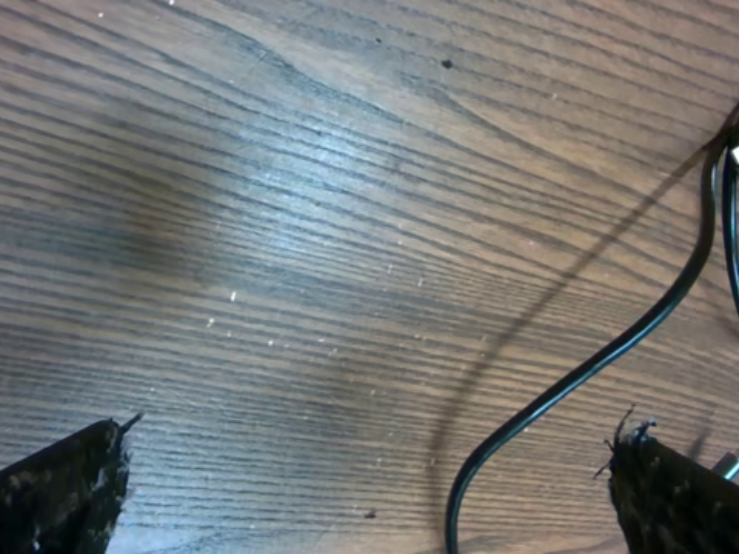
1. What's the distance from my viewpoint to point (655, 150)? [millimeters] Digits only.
208
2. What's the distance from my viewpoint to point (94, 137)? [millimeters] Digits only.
143
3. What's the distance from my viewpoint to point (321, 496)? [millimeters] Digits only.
178
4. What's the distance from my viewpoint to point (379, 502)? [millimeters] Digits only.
186
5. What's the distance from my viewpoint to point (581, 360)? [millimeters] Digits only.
209
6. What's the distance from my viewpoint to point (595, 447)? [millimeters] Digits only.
217
